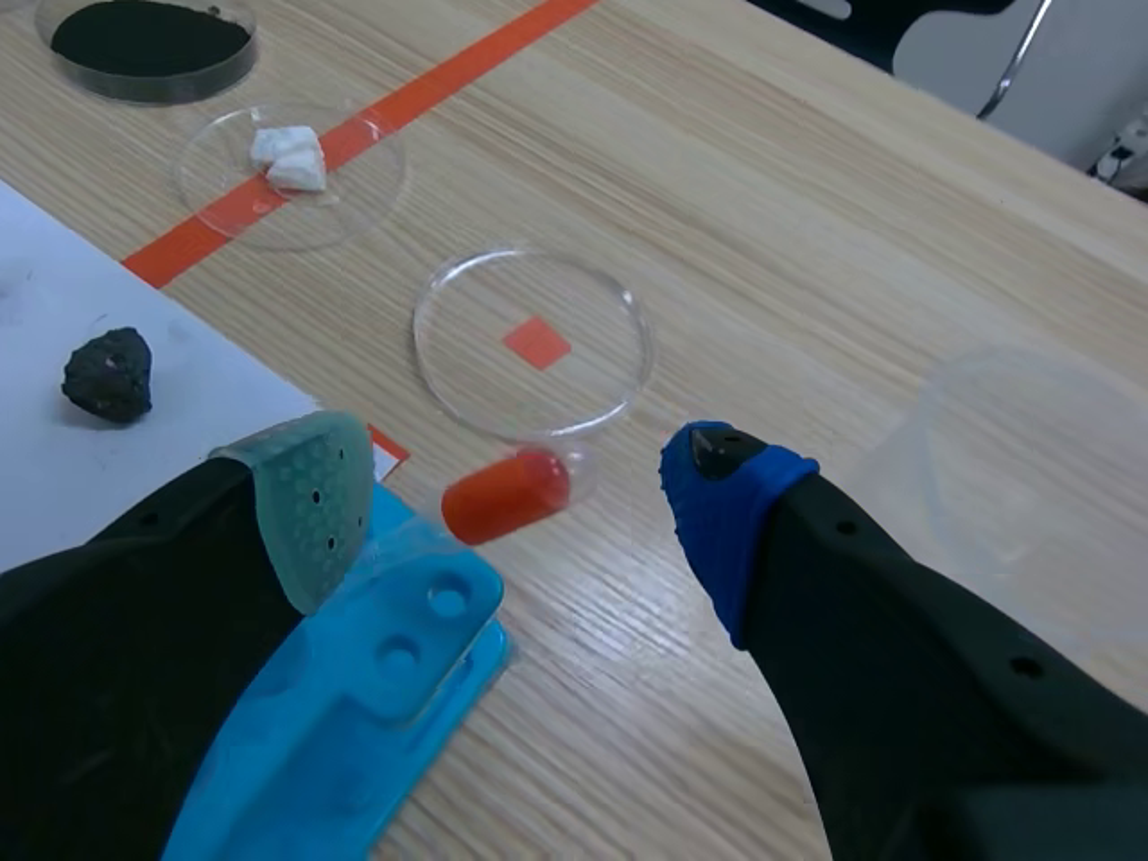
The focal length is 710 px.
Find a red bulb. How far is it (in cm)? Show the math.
Pixel: (506, 497)
Endpoints: (491, 465), (520, 527)
Span in the image = √((520 - 491)² + (527 - 465)²) = 68 px
Physical span ≈ 1.2 cm
Depth = focal length · physical span / span in the image = 710 · 1.2 / 68 = 12.5 cm
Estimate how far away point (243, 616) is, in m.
0.10
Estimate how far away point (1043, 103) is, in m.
1.35
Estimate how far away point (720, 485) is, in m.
0.11
